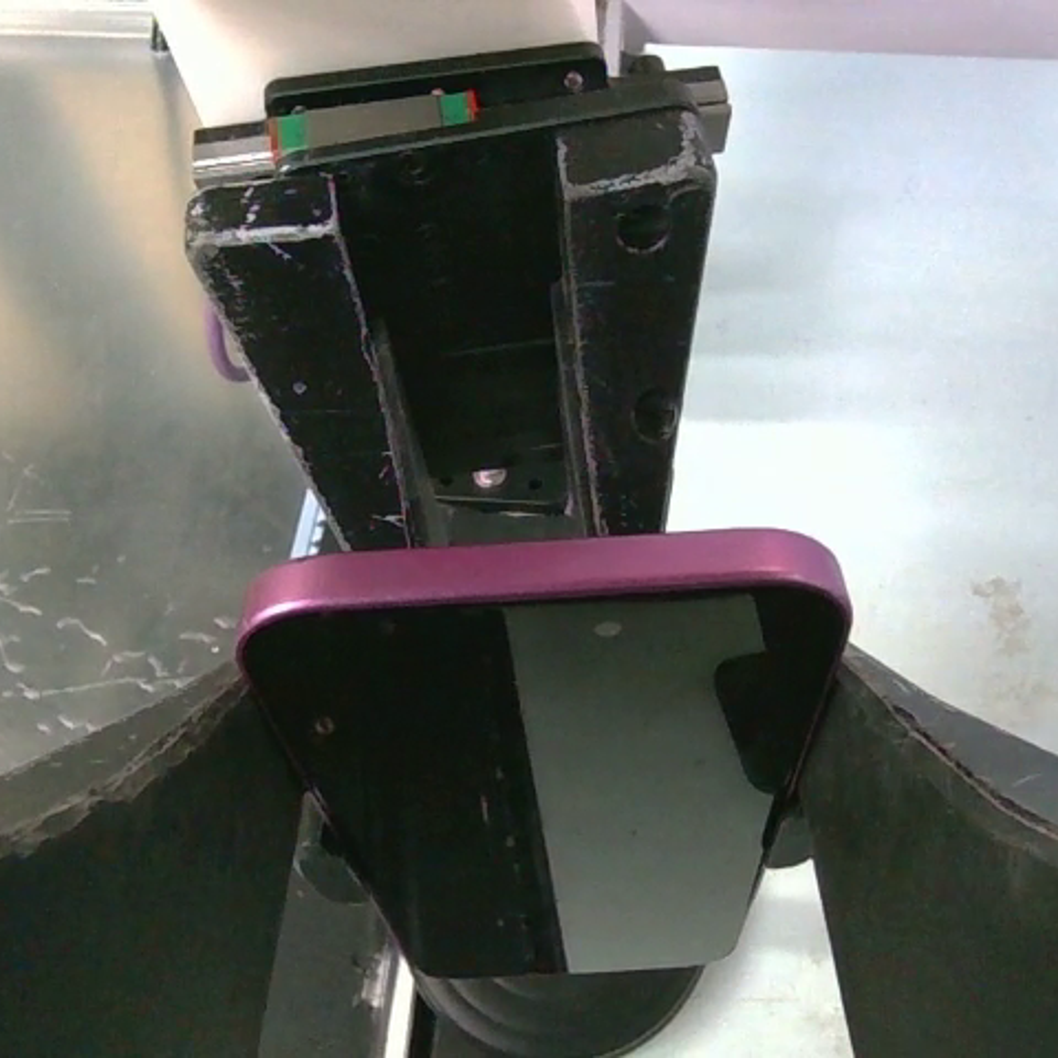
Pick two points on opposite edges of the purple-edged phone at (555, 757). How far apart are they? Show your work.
Real size ≈ 6.6 cm
Edges: (301, 772), (807, 743)
Size in the image = sqrt((807 - 301)^2 + (772 - 743)^2) = 507 px
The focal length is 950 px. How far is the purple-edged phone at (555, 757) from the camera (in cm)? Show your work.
Depth = focal length * real size / size in the image = 950 * 6.6 / 507 = 12.4 cm
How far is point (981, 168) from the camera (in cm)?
54.6
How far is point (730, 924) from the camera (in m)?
0.17
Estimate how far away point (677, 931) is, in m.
0.17
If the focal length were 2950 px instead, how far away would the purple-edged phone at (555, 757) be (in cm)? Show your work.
Depth = focal length * real size / size in the image = 2950 * 6.6 / 507 = 38.4 cm
